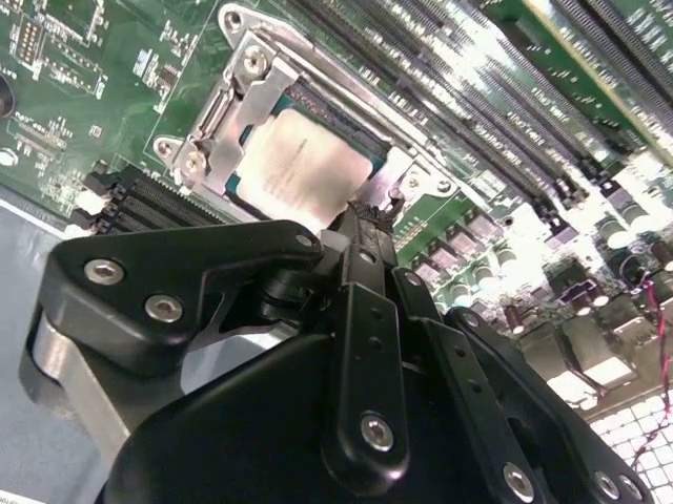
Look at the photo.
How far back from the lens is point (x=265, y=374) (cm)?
7.1 centimetres
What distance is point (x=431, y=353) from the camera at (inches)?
3.6 inches
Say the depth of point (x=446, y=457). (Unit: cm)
7.1 centimetres
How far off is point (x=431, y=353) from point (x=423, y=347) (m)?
0.005 metres
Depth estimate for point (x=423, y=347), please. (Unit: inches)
3.7 inches
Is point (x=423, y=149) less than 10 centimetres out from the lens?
Nope
